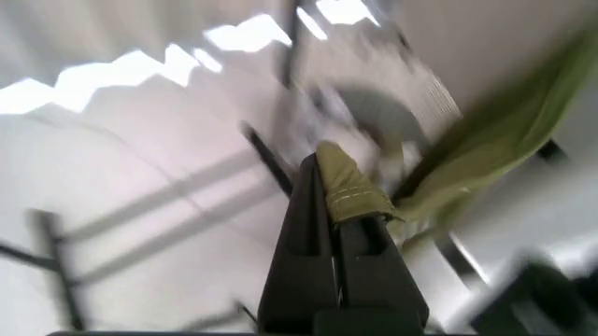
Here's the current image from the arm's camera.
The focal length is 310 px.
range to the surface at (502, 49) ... 1.194 m
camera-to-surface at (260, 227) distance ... 1.016 m
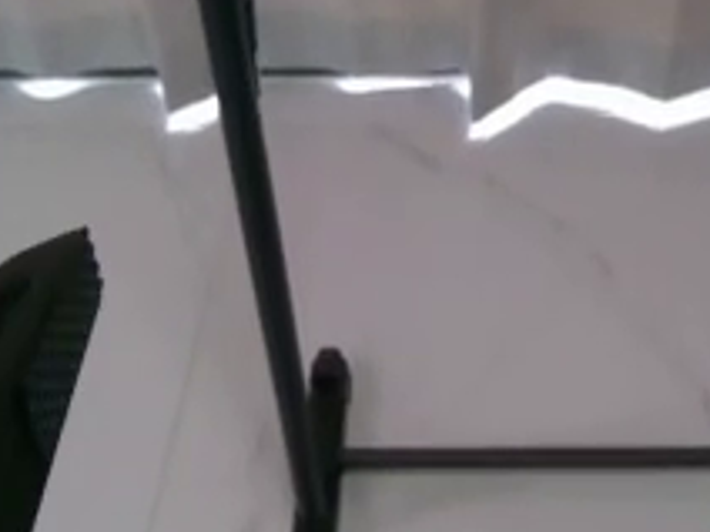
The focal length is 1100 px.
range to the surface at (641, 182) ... 1.314 m
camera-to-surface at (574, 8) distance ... 1.369 m
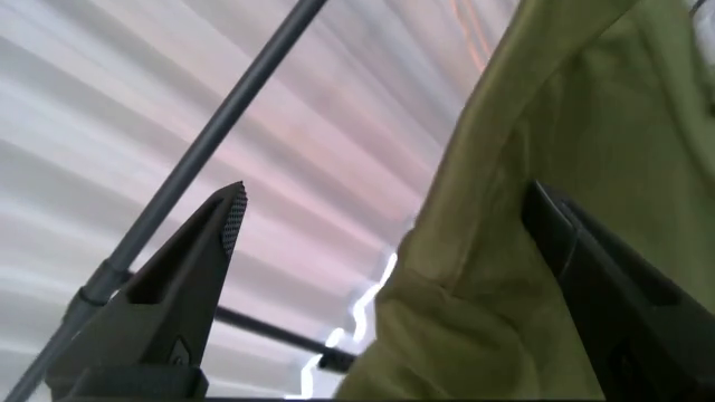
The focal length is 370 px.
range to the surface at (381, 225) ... 1.485 m
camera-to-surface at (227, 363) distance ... 1.399 m
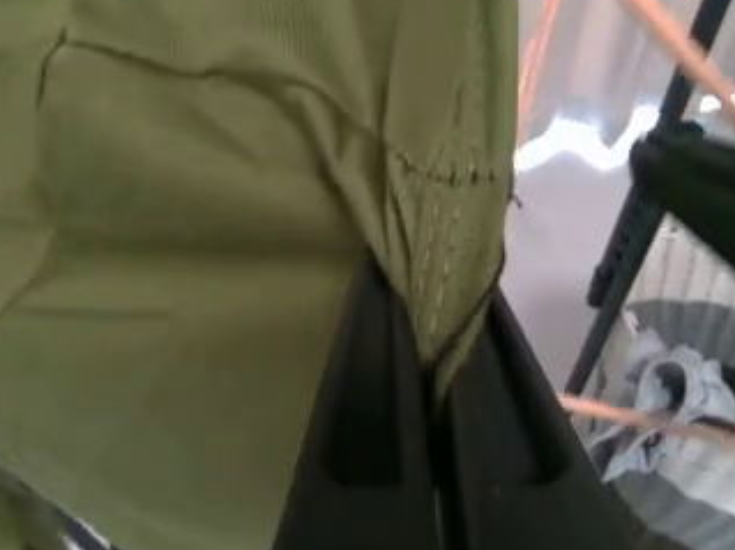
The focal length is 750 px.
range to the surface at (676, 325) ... 1.158 m
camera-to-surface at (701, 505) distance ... 0.946 m
